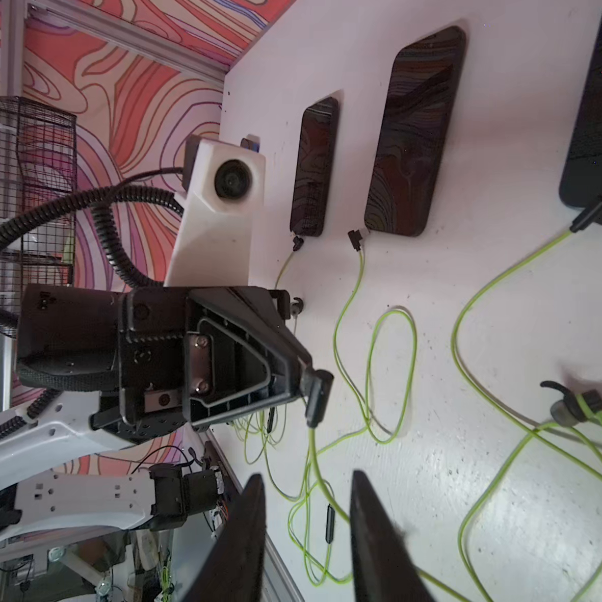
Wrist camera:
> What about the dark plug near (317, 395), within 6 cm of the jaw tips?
Yes.
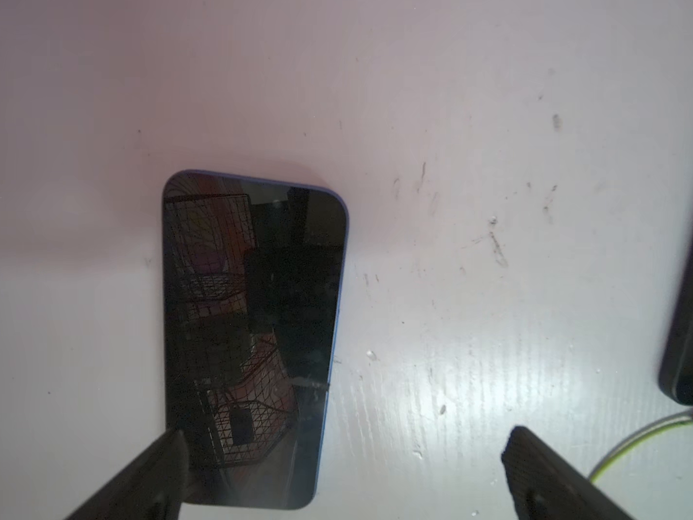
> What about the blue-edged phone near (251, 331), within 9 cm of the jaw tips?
Yes.
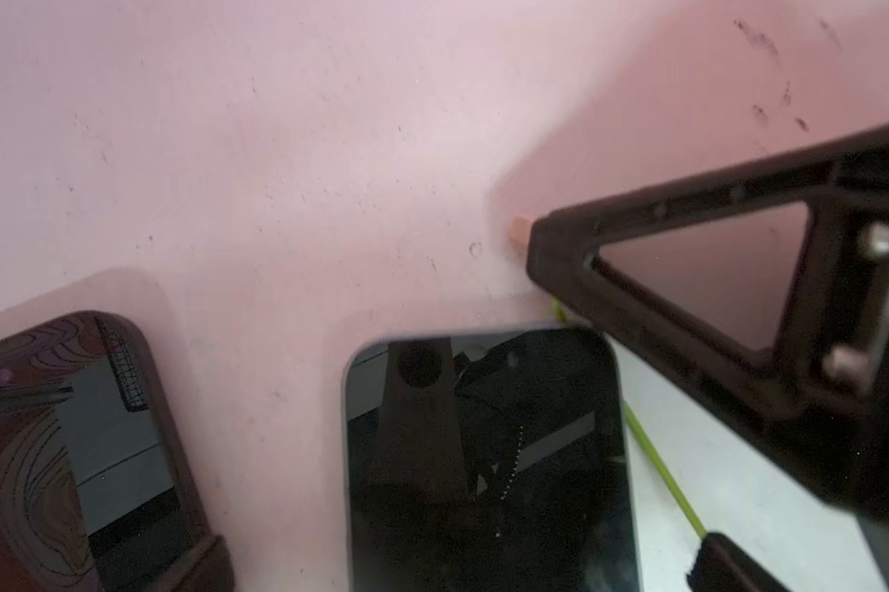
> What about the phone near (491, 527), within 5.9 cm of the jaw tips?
Yes.
